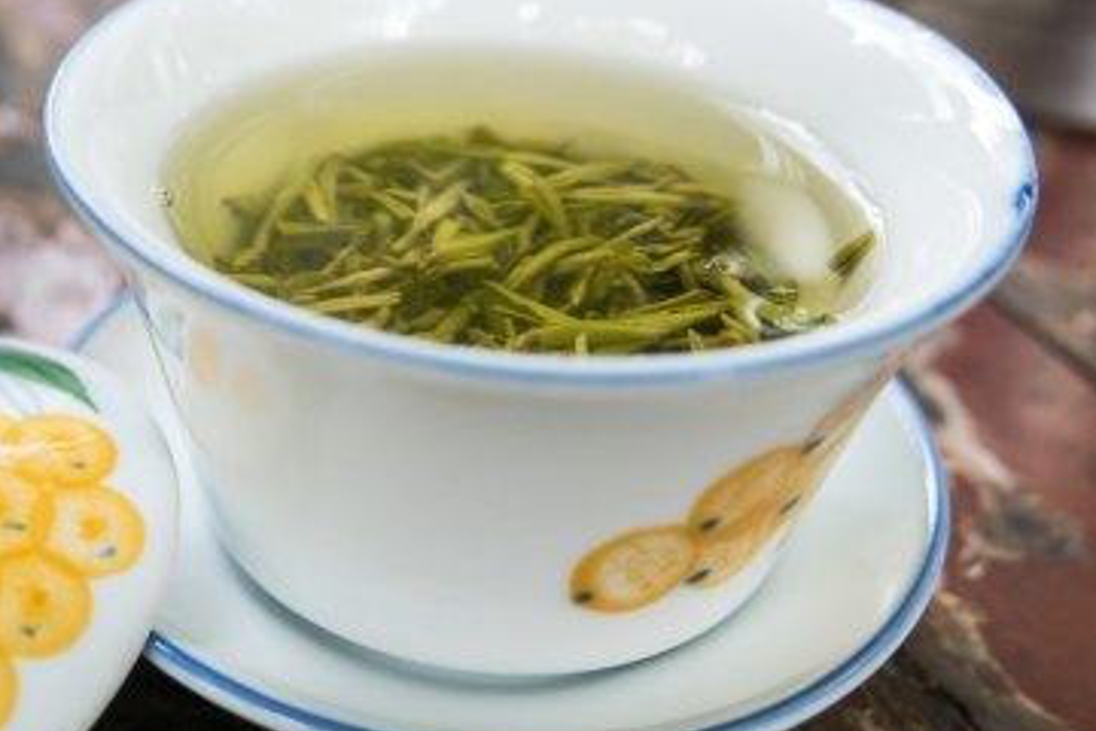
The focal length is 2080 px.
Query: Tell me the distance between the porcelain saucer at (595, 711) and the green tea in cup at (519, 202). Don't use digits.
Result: Six centimetres
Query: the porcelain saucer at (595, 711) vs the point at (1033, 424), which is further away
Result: The point at (1033, 424)
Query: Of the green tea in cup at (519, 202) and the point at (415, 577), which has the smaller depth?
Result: The point at (415, 577)
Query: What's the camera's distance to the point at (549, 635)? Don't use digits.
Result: Twenty centimetres
